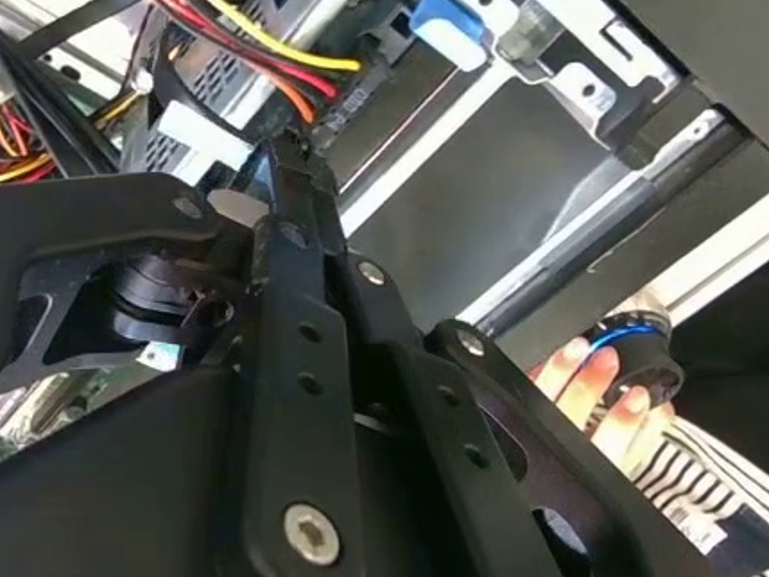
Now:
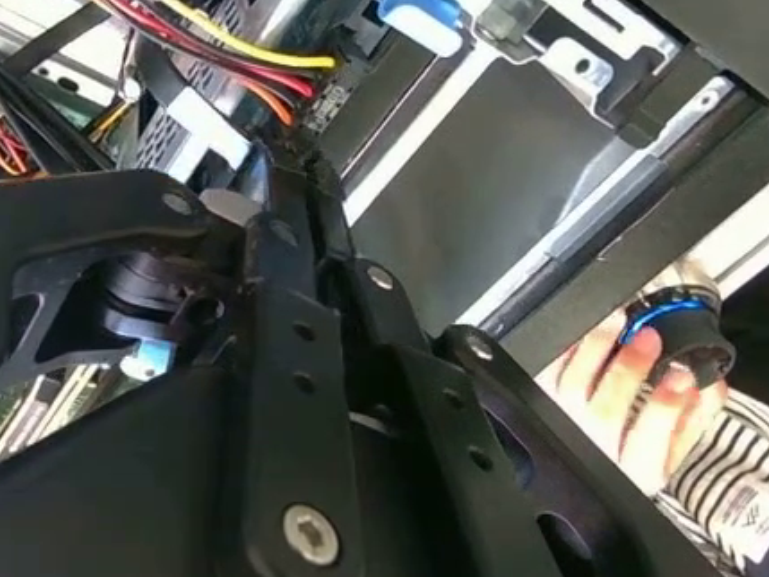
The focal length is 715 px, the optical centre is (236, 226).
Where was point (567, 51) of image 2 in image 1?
[576, 75]
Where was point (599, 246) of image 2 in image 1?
[590, 258]
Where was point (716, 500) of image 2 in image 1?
hidden
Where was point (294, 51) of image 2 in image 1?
[323, 53]
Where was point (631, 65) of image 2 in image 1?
[634, 92]
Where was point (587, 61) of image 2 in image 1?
[592, 86]
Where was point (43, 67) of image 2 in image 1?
[50, 53]
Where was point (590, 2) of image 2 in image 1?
[606, 31]
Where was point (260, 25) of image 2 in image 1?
[293, 27]
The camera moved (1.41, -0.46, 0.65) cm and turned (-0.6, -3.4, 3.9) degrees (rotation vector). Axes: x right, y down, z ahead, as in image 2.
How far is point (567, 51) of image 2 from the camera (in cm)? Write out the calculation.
Same point in image 1: (576, 75)
Lens distortion: small
Corrected for the turn = (576, 75) rotated by (0.6, 3.4, -3.9) degrees = (619, 37)
Shift in x = 619 - 567 = 52 px
Pixels from centre = 619 - 236 = 383 px
Depth = (focal length * move right - pixels from centre * move ahead) / shift = (715 * 1.41 - 383 * 0.65) / 52 = (1008.15 - 248.95) / 52 = 759.2 / 52 = 14.6 cm
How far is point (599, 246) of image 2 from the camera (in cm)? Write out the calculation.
Same point in image 1: (590, 258)
Lens distortion: small
Corrected for the turn = (590, 258) rotated by (0.6, 3.4, -3.9) degrees = (646, 225)
Shift in x = 646 - 599 = 47 px
Pixels from centre = 646 - 236 = 410 px
Depth = (focal length * move right - pixels from centre * move ahead) / shift = (715 * 1.41 - 410 * 0.65) / 47 = (1008.15 - 266.5) / 47 = 741.65 / 47 = 15.8 cm
